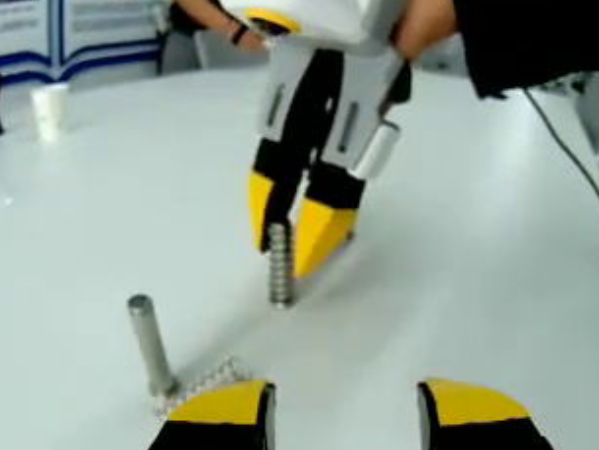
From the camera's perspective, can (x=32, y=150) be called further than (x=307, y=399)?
Yes

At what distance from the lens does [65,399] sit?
7.11 inches

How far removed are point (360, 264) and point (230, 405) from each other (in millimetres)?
222

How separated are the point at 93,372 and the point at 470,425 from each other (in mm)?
196

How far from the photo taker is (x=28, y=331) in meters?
0.22

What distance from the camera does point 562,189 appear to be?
1.488 ft

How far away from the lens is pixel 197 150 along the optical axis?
53.8cm

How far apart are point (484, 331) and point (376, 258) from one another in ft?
0.34

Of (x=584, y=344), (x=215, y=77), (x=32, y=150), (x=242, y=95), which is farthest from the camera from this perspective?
(x=215, y=77)

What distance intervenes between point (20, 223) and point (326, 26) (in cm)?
34.6

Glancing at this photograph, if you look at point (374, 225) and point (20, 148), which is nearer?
point (374, 225)

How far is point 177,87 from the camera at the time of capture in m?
1.01

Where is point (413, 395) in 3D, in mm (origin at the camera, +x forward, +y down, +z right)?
(196, 89, 56)

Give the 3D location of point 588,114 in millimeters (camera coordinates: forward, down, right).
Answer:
(1012, -321, 873)

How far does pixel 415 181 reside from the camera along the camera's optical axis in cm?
45.6

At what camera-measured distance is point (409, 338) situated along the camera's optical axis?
0.23 meters

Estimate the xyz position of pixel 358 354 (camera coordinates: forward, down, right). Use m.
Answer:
(0.224, 0.073, 0.032)

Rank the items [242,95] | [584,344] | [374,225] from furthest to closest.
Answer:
[242,95] → [374,225] → [584,344]

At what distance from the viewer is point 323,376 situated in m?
0.21

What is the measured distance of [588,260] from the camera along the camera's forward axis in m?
0.30

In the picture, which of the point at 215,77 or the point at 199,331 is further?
the point at 215,77

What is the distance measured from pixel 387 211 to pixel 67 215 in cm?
31.1

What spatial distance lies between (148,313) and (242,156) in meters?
0.38
